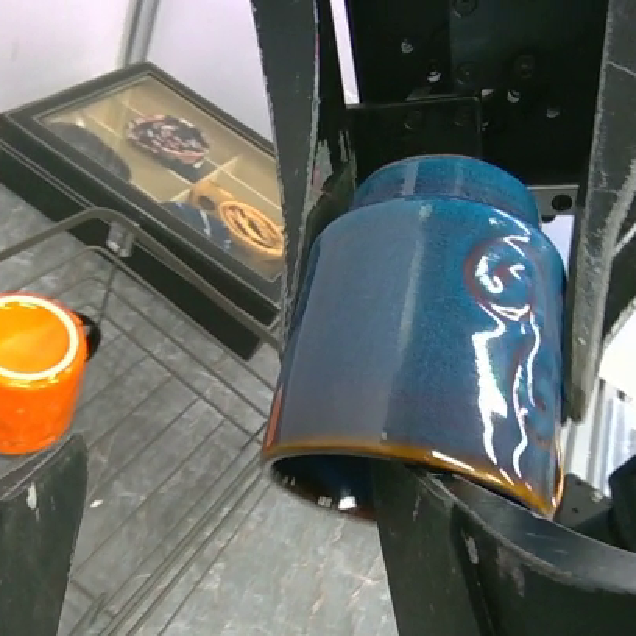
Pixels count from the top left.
Estimate the camera's range to the dark blue mug. Answer in centimeters. Answer in JSON.
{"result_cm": 12.1}
Does the dark blue mug have a width larger than 8.8 cm? Answer in JSON.
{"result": false}
